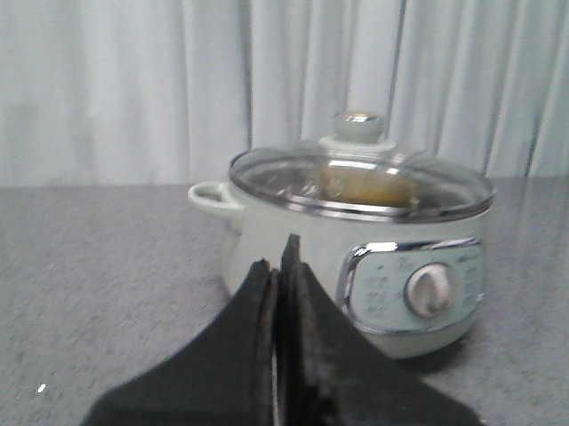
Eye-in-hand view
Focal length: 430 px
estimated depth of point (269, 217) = 329 mm
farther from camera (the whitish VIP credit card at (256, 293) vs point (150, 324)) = Whitish VIP credit card not found
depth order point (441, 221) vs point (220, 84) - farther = Point (220, 84)
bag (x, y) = Not in this picture
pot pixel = (356, 257)
